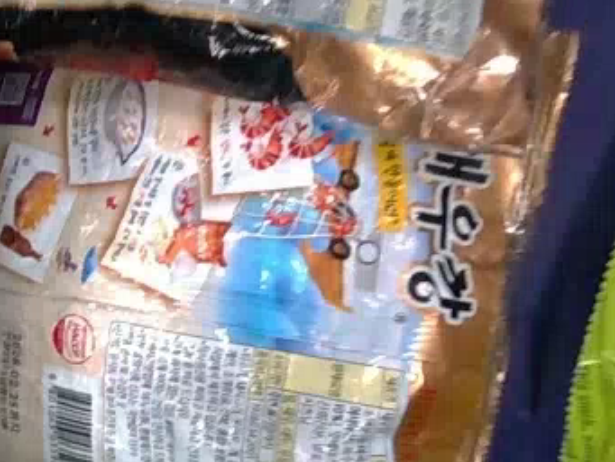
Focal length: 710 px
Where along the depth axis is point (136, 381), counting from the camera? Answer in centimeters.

about 20.7 cm

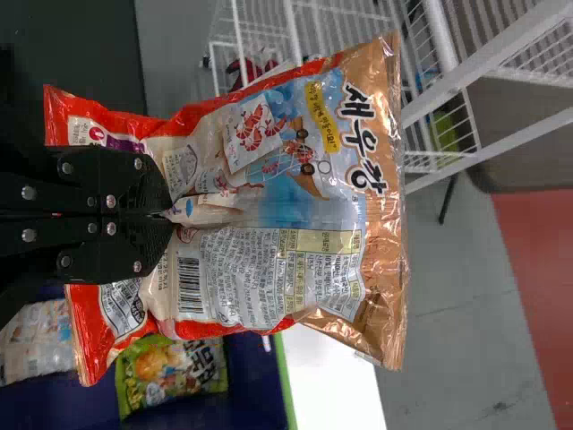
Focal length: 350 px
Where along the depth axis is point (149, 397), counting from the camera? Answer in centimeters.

about 39.3 cm

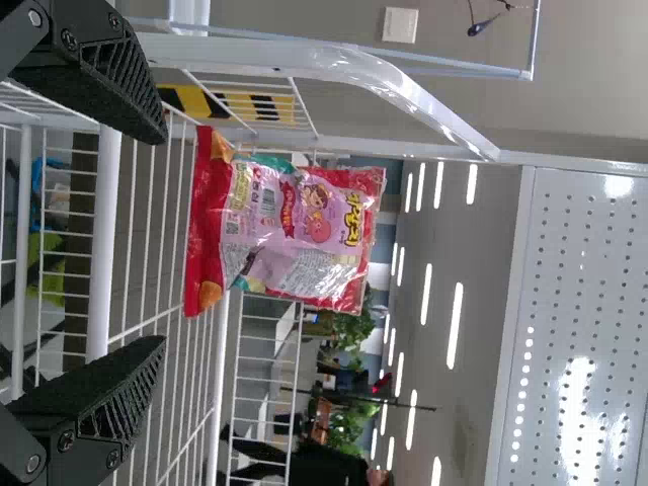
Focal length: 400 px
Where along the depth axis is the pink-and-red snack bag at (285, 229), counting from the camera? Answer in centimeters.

about 38.4 cm

